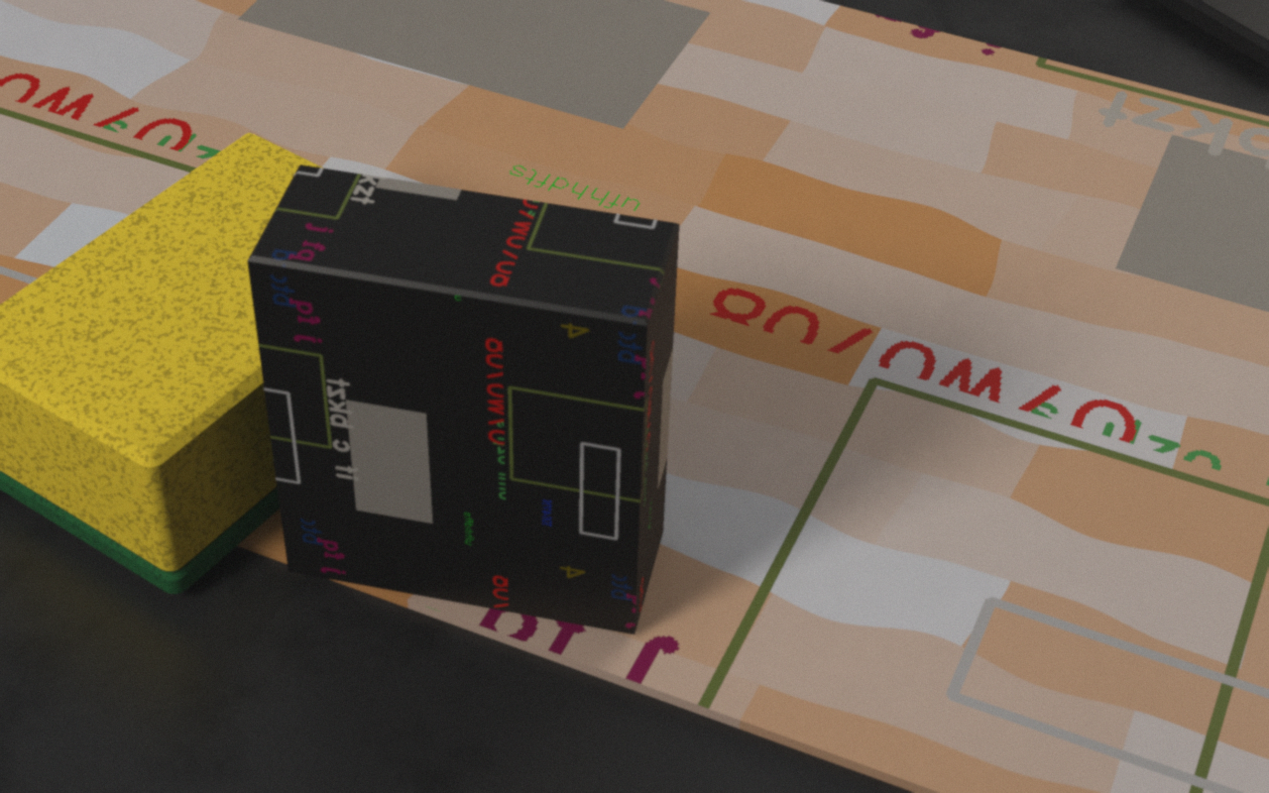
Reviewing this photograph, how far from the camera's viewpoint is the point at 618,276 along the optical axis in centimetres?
37.4

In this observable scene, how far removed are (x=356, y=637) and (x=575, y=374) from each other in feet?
0.28

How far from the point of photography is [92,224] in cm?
51.4

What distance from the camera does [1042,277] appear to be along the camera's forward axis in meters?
0.51

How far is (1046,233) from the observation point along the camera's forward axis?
522mm

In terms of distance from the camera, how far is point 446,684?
0.42m

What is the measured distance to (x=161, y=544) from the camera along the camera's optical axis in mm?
417

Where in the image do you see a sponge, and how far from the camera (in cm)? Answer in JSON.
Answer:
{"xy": [150, 377], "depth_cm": 41.7}

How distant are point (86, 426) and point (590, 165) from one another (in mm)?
173

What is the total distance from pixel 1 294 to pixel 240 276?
3.38 inches

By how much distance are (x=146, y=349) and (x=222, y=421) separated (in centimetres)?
2.4

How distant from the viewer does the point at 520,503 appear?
0.40 metres

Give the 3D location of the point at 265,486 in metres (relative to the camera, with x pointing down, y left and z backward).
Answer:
(0.019, 0.077, -0.437)

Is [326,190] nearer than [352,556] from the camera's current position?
Yes

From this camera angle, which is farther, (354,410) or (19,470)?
(19,470)

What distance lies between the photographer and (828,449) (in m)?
0.46

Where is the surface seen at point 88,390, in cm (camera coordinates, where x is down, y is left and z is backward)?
(-0.1, 10.8, -41.4)

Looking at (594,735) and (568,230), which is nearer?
(568,230)
